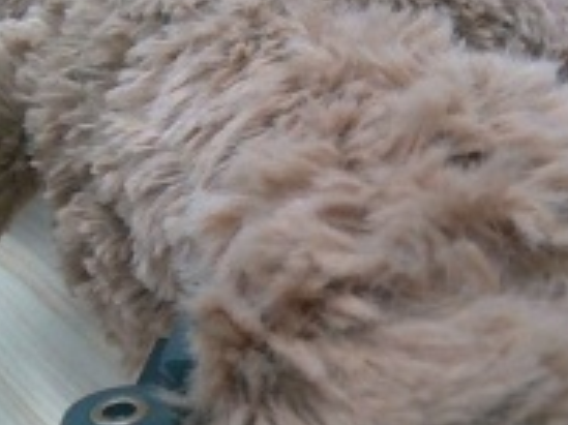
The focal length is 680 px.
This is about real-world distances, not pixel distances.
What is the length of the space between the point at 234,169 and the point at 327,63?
19mm

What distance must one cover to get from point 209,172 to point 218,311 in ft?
0.067

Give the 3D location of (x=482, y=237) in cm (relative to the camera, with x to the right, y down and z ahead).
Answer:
(2.1, 0.3, 7.0)

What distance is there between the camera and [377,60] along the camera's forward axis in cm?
8.4

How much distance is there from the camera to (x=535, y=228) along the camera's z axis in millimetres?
68

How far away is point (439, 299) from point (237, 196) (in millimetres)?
25

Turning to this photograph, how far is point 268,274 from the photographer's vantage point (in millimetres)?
69

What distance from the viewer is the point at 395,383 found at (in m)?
0.062

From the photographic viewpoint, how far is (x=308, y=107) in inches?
3.28

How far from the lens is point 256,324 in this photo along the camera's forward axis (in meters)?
0.068

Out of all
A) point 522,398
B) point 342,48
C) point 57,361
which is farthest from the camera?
point 57,361

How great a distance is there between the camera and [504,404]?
6.0 cm

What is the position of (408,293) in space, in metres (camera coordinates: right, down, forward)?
(0.013, 0.008, 0.068)

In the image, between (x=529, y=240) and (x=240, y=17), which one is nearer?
(x=529, y=240)

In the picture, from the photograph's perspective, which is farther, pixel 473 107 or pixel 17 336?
pixel 17 336

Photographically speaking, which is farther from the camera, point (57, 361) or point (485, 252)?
point (57, 361)

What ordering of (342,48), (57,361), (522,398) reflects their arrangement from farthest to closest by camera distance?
(57,361) → (342,48) → (522,398)

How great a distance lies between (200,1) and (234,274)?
0.049 m

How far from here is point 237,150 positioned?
83 millimetres

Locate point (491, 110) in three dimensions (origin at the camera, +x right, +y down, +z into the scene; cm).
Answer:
(2.5, -1.2, 7.9)

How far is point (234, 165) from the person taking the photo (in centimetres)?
8.0
